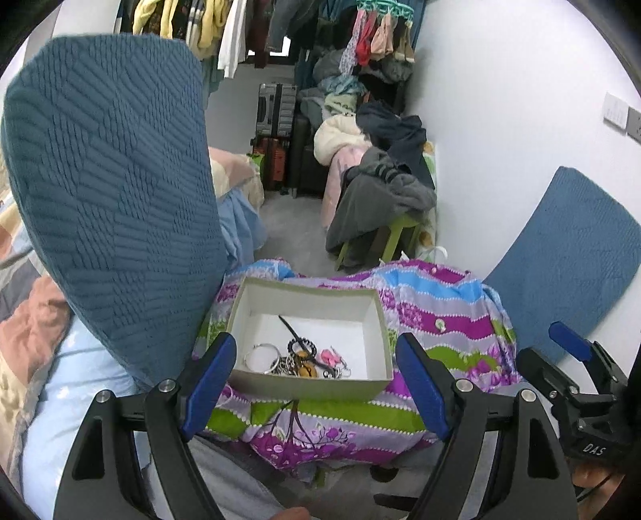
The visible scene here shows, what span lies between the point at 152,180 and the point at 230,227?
340 mm

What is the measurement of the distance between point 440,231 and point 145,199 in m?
1.12

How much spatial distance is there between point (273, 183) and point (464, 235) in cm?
139.9

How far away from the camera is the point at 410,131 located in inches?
41.77

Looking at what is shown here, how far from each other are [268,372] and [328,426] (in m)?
0.14

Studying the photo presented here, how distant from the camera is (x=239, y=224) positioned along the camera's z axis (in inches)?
26.68

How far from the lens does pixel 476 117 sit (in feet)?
2.31

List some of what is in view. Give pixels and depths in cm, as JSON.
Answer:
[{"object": "shallow white cardboard box", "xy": [257, 299], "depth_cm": 46.2}, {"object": "striped purple-and-green cloth", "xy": [441, 332], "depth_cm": 51.9}]

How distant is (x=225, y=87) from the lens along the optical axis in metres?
1.66

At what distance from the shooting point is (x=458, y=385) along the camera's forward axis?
7.2 cm

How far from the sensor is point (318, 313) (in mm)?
485

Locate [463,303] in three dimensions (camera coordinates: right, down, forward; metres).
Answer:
(0.403, 0.095, 0.583)

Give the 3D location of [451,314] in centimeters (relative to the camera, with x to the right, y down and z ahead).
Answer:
(35.3, 11.9, 56.3)

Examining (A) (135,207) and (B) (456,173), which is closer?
(A) (135,207)

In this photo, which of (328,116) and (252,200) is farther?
(328,116)

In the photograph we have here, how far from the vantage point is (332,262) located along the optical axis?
1311mm

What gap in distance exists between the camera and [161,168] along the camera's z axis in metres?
0.25

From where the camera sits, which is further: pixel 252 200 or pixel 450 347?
pixel 252 200
